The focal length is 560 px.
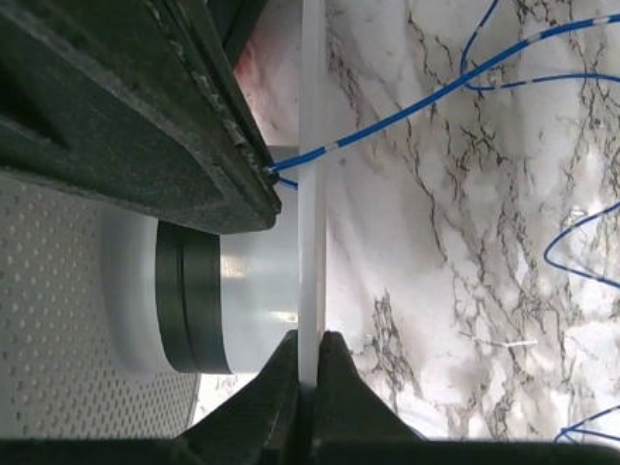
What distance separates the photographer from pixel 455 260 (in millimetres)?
292

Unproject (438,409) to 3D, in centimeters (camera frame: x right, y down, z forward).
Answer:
(8.1, 11.1, 33.6)

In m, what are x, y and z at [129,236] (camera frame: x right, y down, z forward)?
(-0.052, 0.001, 0.163)

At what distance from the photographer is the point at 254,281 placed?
159 millimetres

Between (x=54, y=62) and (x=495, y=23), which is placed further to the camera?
(x=495, y=23)

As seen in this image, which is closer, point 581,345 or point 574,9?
point 574,9

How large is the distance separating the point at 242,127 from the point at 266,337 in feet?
0.27

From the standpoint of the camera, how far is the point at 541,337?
0.915ft

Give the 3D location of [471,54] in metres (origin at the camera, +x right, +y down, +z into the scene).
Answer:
(0.072, -0.079, 0.249)

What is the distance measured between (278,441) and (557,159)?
21.3 centimetres

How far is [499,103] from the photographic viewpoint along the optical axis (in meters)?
0.25

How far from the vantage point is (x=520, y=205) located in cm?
26.1

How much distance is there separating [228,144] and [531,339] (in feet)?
0.80

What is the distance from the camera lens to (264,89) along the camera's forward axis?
322mm

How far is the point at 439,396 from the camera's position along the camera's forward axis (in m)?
0.33

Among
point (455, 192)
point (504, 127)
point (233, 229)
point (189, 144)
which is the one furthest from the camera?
point (455, 192)

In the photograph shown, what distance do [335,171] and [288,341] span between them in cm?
19.4

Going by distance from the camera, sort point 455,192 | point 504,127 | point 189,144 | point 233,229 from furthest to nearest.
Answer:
point 455,192
point 504,127
point 233,229
point 189,144

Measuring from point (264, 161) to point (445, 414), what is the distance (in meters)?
0.28

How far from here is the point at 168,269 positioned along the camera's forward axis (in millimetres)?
164

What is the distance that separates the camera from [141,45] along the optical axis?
68 mm

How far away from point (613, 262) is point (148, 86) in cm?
23.9

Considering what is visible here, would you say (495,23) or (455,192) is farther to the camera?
(455,192)
